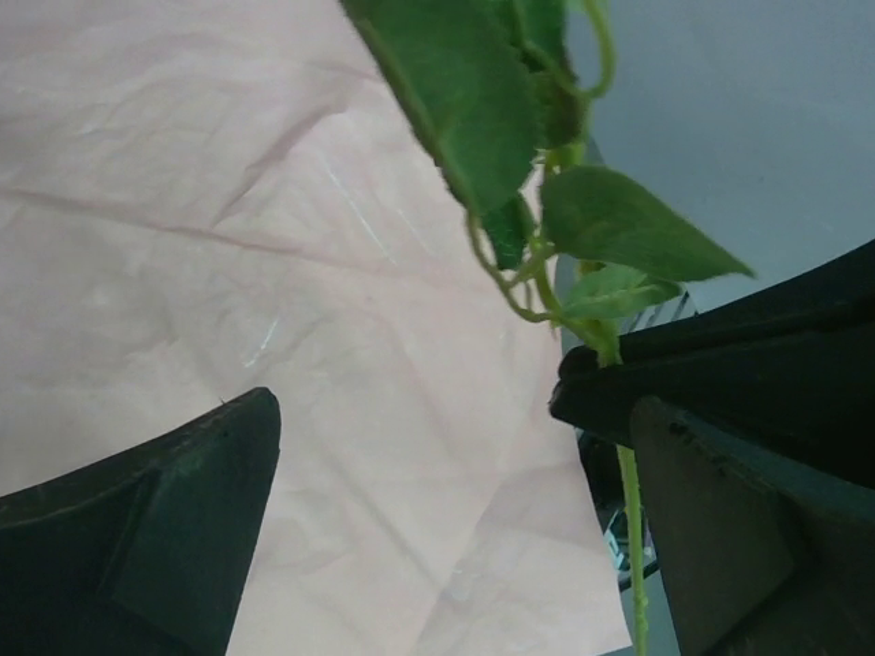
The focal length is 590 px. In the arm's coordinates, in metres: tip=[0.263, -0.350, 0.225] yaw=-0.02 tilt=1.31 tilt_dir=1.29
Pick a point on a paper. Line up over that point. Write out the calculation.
Paper: at (175, 239)
Where the gripper would land: (172, 467)
Offset right in the picture ≈ -0.018 m
Offset up in the picture ≈ 0.116 m
Picture right, in the arm's axes = (cos(yaw), sin(yaw)) = (cos(-0.02), sin(-0.02)) = (1.000, -0.020)
Picture up, in the arm's axes = (-sin(yaw), cos(yaw)) = (0.020, 1.000)
Move = offset right × picture right + offset up × picture up = -0.018 × (1.000, -0.020) + 0.116 × (0.020, 1.000) = (-0.016, 0.116) m
Target = tip + move = (0.263, -0.350) + (-0.016, 0.116) = (0.247, -0.234) m
Distance to move = √((-0.016)² + 0.116²) = 0.117 m
Already lined up (within 0.02 m)? 0.117 ≥ 0.02, so no
